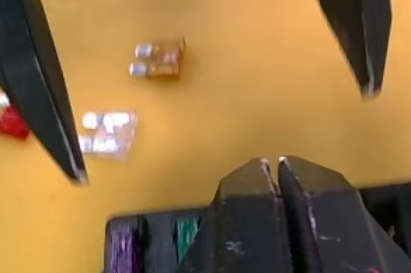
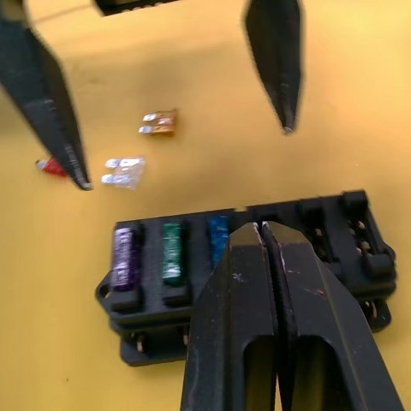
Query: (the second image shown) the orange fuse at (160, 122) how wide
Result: Around 2 cm
